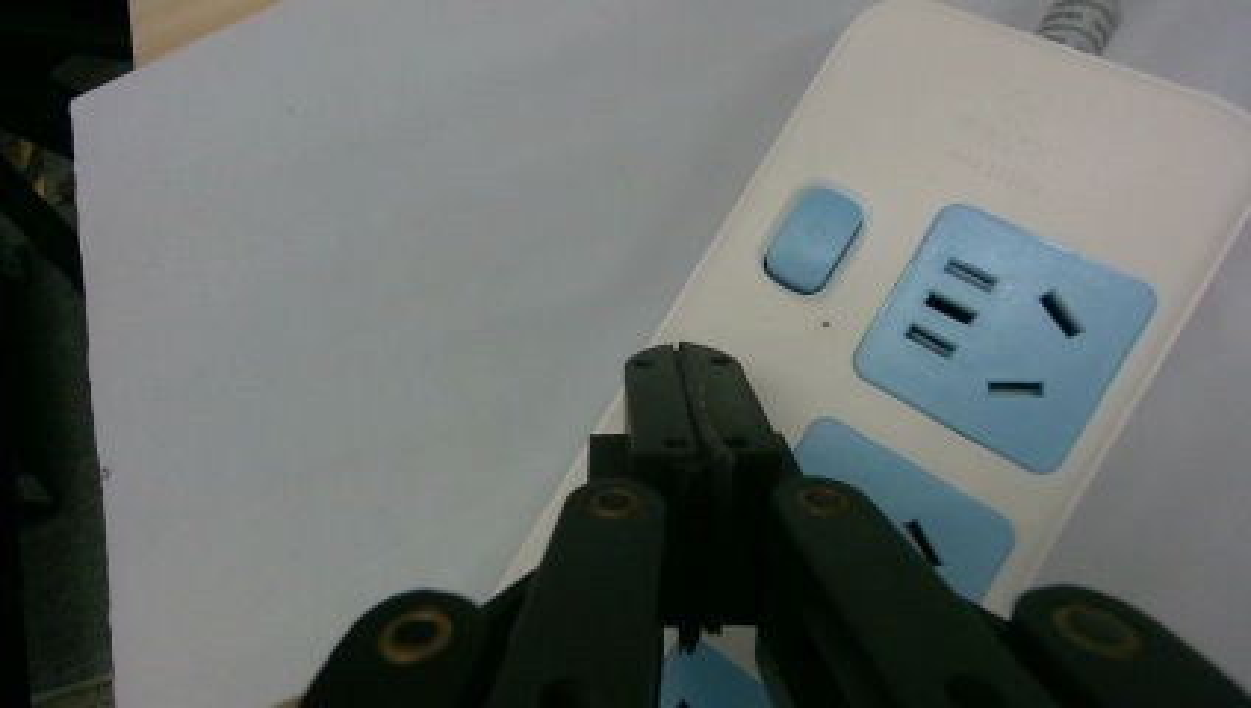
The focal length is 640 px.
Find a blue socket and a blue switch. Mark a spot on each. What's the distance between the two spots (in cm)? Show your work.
Blue socket: at (1001, 337), depth ≈ 10.1 cm
Blue switch: at (812, 237), depth ≈ 10.9 cm
Gap in the image plane ≈ 3.2 cm
Depth gap = 10.9 − 10.1 = 0.8 cm
Distance = √(gap in the image plane² + depth gap²) = √(3.2² + 0.8²) = 3.3 cm
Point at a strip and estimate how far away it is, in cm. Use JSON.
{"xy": [1019, 222], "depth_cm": 10.3}
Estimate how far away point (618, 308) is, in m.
0.15
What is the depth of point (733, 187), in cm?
14.8
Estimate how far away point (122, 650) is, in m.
0.16
